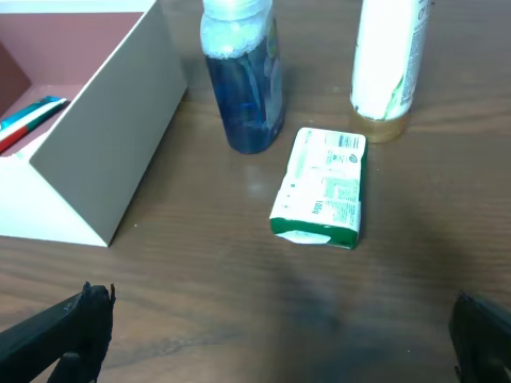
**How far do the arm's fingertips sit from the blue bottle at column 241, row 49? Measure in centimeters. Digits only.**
17.8

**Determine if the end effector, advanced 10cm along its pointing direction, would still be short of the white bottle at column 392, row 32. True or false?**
true

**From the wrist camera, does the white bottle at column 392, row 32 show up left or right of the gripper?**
right

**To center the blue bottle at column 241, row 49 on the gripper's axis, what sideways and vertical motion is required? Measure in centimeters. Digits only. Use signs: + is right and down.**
-2.5, -6.2

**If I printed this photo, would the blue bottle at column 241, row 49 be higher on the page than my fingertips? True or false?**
true

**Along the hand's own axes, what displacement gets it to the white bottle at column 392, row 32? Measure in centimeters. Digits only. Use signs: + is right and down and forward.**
7.1, -7.2, 16.9

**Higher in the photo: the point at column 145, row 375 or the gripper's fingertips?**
the gripper's fingertips

